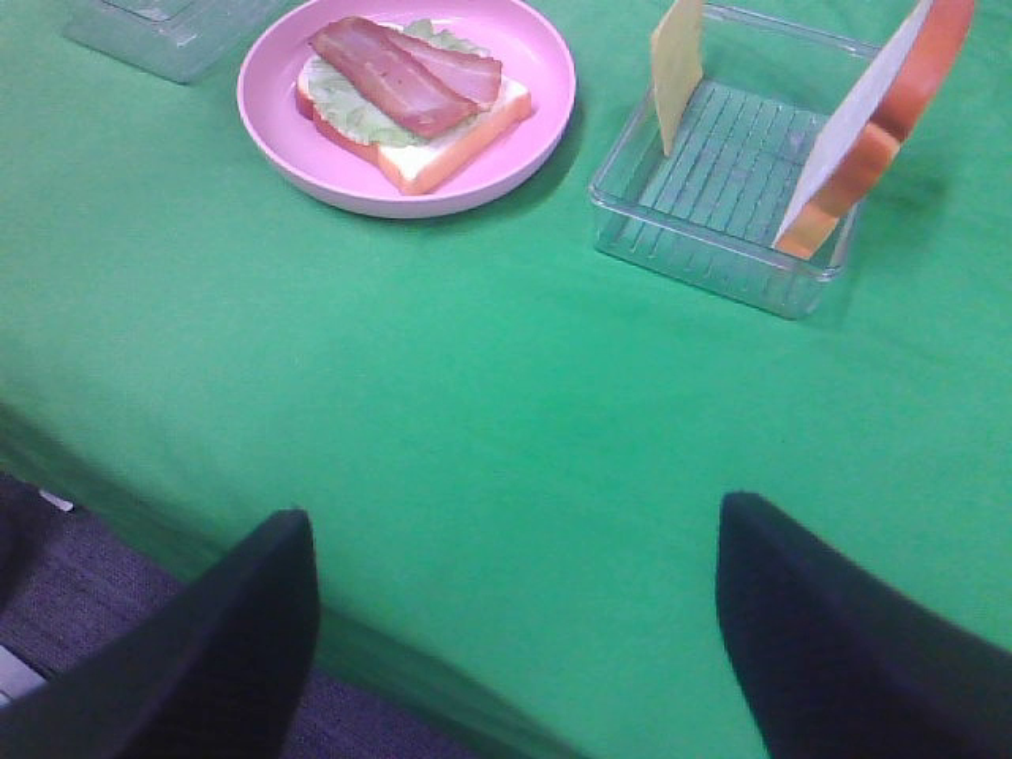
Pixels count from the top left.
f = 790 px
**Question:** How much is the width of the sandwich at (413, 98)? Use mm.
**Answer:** About 134 mm.

